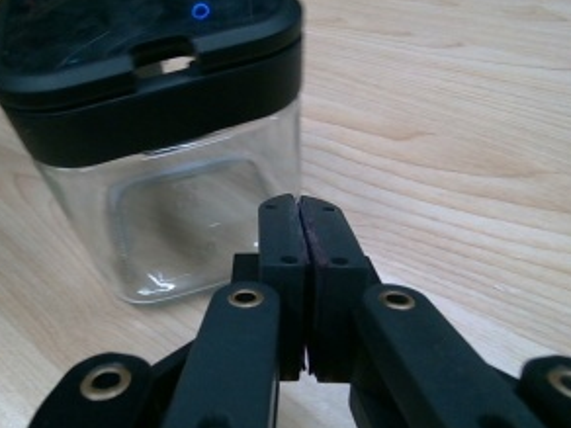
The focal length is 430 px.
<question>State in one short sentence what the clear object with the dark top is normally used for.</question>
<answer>It is normally used for storing things inside it.</answer>
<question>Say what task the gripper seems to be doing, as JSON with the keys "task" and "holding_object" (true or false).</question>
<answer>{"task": "approaching or working near a clear container", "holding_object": false}</answer>
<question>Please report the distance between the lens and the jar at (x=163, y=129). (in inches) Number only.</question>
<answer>4.1</answer>
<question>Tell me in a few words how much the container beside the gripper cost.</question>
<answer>Can't tell from the photo.</answer>
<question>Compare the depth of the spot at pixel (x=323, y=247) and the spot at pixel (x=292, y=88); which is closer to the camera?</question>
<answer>spot at pixel (x=323, y=247)</answer>
